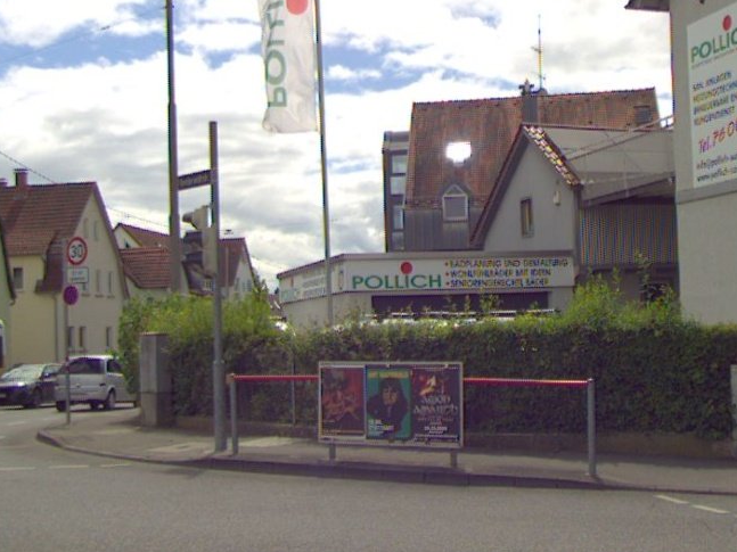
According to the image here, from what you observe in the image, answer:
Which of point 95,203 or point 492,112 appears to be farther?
point 95,203

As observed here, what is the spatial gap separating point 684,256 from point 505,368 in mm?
9162

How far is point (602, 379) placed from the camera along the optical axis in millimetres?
13607

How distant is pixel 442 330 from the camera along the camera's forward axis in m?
14.4

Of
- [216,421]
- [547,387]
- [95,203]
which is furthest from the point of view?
[95,203]

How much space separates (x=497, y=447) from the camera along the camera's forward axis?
13.1 m

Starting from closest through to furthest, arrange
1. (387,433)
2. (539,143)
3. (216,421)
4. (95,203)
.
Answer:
(387,433) → (216,421) → (539,143) → (95,203)

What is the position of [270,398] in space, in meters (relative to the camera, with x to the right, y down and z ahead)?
(-1.48, 1.79, 16.92)

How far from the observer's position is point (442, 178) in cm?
5151

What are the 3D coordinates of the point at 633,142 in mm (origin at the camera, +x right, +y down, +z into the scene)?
(5599, -2686, 23578)

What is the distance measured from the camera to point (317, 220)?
2533 centimetres

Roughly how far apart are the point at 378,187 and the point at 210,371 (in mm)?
41702

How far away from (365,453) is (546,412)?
2.38m

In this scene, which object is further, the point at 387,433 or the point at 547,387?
the point at 547,387

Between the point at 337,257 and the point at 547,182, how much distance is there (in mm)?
5844

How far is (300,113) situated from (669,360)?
14.1 metres

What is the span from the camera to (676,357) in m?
13.4

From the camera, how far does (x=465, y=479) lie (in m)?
11.7

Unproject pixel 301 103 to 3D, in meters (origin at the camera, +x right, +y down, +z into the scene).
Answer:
(-1.52, -3.79, 25.56)

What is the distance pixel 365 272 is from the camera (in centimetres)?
2501

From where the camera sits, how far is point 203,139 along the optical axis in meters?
15.1

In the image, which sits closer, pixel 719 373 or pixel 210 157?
pixel 719 373

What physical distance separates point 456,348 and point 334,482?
330 centimetres
